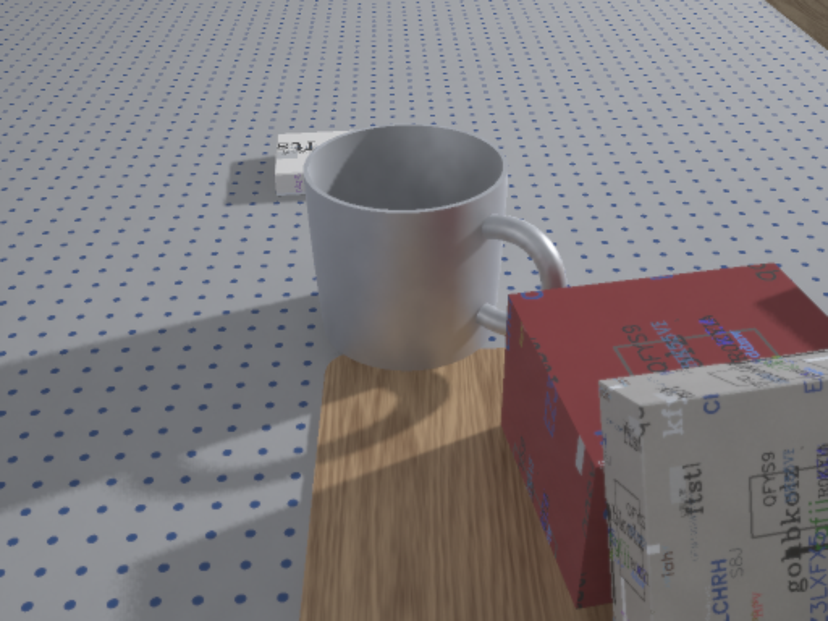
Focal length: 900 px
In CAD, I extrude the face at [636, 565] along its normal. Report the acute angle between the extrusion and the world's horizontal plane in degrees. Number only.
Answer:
0
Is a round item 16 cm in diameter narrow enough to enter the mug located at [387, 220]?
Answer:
Nope
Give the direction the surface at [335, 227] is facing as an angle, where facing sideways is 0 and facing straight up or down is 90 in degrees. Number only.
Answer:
1
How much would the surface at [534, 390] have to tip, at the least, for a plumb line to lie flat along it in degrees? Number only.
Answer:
0
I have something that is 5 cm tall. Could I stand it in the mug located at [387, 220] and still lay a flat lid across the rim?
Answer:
Yep
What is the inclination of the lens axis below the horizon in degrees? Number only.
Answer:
35
